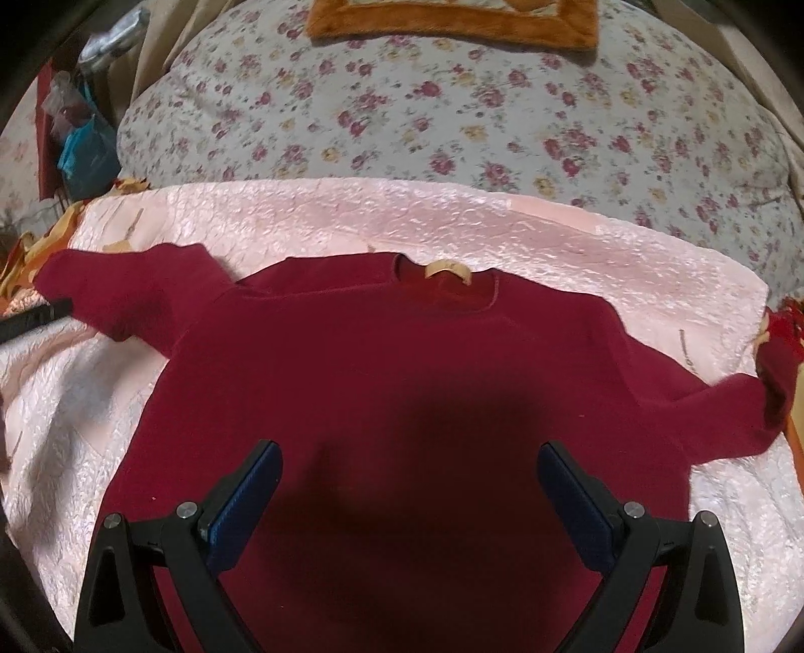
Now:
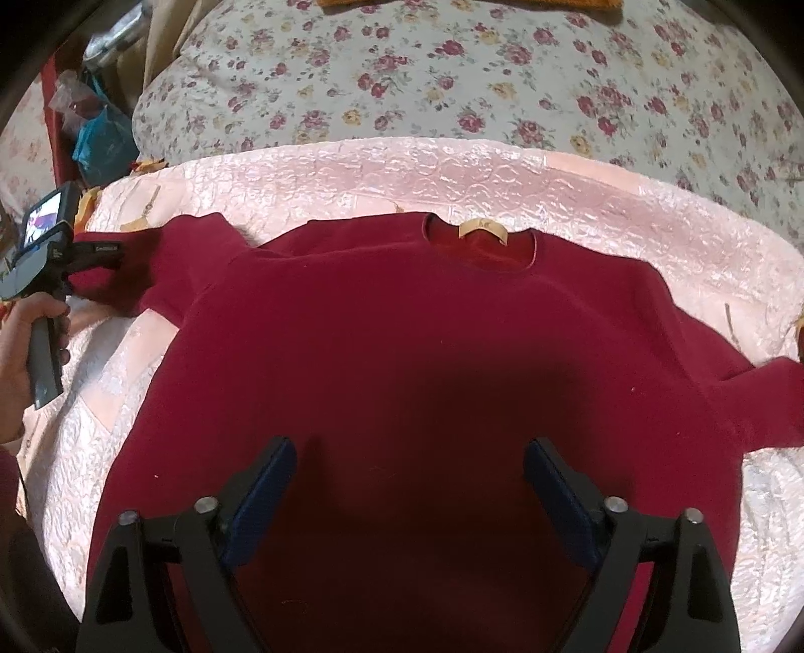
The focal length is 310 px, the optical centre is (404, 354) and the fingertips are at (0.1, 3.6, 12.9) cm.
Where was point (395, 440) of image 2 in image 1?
[370, 463]
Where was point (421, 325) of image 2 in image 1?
[392, 363]
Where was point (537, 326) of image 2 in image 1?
[494, 363]
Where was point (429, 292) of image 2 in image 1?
[399, 334]
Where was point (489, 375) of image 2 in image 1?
[451, 407]
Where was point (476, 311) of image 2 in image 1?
[440, 351]
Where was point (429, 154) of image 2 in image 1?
[401, 197]
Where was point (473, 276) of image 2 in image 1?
[438, 315]
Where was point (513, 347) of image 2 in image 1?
[472, 382]
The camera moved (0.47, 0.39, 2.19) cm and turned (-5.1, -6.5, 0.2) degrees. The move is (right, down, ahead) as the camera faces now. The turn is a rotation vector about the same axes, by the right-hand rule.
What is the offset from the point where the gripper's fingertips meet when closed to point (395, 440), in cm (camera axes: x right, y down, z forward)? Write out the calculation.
Match in image 1: (370, 463)
Lens distortion: too large to triangulate
Estimated depth ≈ 13.5 cm
Right of the camera ≈ -0.4 cm
Down from the camera ≈ 3.9 cm
From the fingertips = (right, down, depth) - fingertips = (-0.4, 3.9, 13.5) - (0.1, 3.6, 12.9) = (-0.5, 0.3, 0.6) cm
Is that point where the fingertips would close? maybe
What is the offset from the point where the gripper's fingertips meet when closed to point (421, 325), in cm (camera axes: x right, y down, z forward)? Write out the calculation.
Match in image 1: (392, 363)
Lens distortion: small
With the camera's turn undone = (392, 363) rotated by (5.1, 6.5, -0.2) degrees = (427, 335)
Parallax in y = 335 - 325 = 10 px
Pixels from centre = 335 - 354 = -19 px
Depth = (focal length · move down - pixels from centre · move ahead) / parallax = (310 · 0.39 - (-19) · 2.19) / 10 = (120.9 - (-41.61)) / 10 = 162.51 / 10 = 16.3 cm
Right of the camera = (x - centre x) · depth / focal length = (421 - 404) · 16.3 / 310 = 0.9 cm
Down from the camera = (y - centre y) · depth / focal length = (325 - 354) · 16.3 / 310 = -1.5 cm
From the fingertips = (right, down, depth) - fingertips = (0.9, -1.5, 16.3) - (0.1, 3.6, 12.9) = (0.8, -5.1, 3.4) cm
Is that point where the fingertips would close? no
